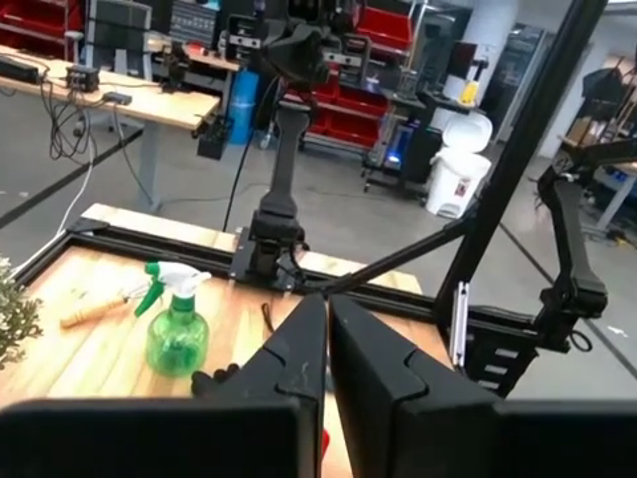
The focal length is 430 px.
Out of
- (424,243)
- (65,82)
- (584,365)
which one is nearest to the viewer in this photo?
(424,243)

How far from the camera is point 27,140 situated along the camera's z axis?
3.24 meters

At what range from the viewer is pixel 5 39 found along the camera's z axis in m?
4.08

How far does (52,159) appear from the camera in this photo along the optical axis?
3.07 m

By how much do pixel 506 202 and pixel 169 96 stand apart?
2.10m

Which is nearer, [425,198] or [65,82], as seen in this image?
[65,82]

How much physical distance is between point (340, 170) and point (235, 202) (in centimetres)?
175.9

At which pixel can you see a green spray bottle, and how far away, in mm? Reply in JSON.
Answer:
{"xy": [177, 329], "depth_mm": 563}

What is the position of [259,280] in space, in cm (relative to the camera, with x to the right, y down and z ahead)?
(-11.4, 8.0, 81.4)

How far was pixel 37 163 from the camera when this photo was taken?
294.6 centimetres

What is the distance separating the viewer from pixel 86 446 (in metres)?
0.03

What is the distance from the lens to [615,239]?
5053 mm

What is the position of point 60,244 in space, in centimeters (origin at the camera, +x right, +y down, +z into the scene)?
(-46.7, 1.1, 74.2)

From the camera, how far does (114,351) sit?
1.913ft

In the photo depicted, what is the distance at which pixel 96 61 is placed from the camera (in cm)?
338.0

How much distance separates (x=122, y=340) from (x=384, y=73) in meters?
4.46

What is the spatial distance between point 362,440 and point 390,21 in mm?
5072

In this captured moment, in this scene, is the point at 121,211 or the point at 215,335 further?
the point at 121,211
